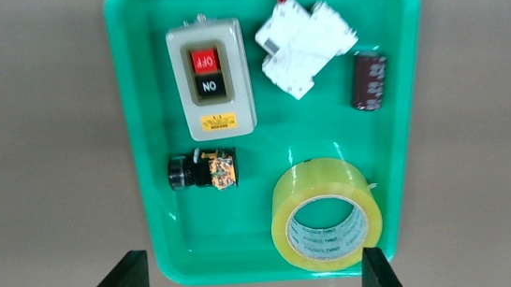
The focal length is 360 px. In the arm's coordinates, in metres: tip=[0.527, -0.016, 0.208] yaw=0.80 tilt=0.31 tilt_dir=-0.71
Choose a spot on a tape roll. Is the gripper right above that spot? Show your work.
Tape roll: pixel (328, 218)
Going straight down, the gripper lands at: (264, 100)
Error right in the picture ≈ 0.067 m
Error up in the picture ≈ -0.145 m
Picture right, in the arm's axes = (cos(yaw), sin(yaw)) = (cos(0.80), sin(0.80)) = (0.697, 0.717)
Picture up, in the arm's axes = (-sin(yaw), cos(yaw)) = (-0.717, 0.697)
Move = error right × picture right + error up × picture up = 0.067 × (0.697, 0.717) + (-0.145) × (-0.717, 0.697) = (0.151, -0.053) m
Target = tip + move = (0.527, -0.016) + (0.151, -0.053) = (0.678, -0.069) m
Length of the move = √(0.151² + (-0.053)²) = 0.160 m
Lined up (within 0.02 m)? 0.160 ≥ 0.02, so no
